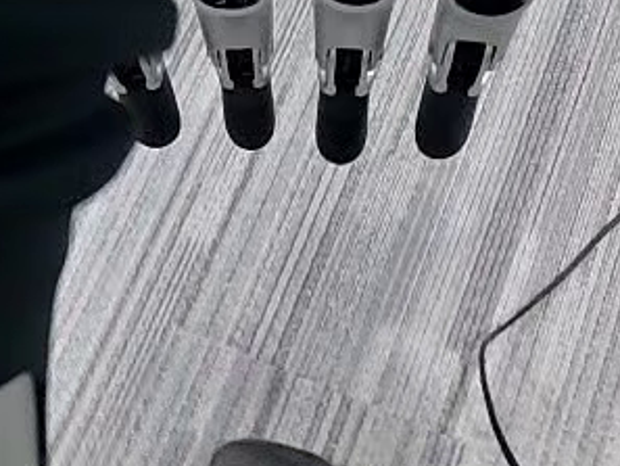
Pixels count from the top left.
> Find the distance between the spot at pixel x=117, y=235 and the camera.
~65.5 centimeters
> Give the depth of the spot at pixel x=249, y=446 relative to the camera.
~55.9 centimeters
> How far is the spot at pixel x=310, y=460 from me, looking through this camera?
~55.0 centimeters
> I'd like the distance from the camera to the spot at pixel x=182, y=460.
~57.5 centimeters
